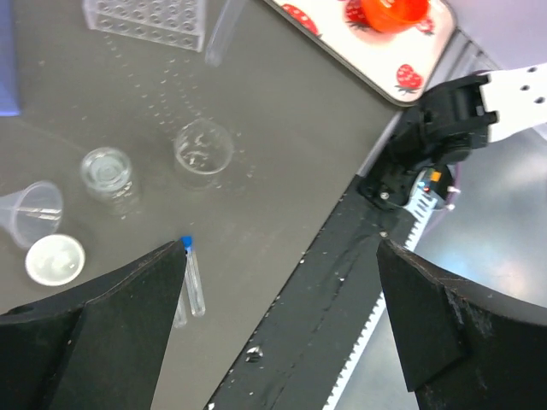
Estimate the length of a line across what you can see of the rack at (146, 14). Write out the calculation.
Actual size ≈ 13.7 cm
Edge pixels: (88, 26), (204, 26)
Size in pixels = 204 − 88 = 116 px
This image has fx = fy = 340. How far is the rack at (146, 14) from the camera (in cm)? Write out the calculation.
Distance from the camera = focal length × actual size ÷ size in pixels = 340 × 13.7 ÷ 116 = 40.2 cm
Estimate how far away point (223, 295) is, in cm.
37.7
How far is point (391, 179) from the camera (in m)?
0.470
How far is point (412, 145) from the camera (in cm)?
44.0
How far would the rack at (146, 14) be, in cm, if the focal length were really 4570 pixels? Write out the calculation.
Distance from the camera = focal length × actual size ÷ size in pixels = 4570 × 13.7 ÷ 116 = 539.7 cm
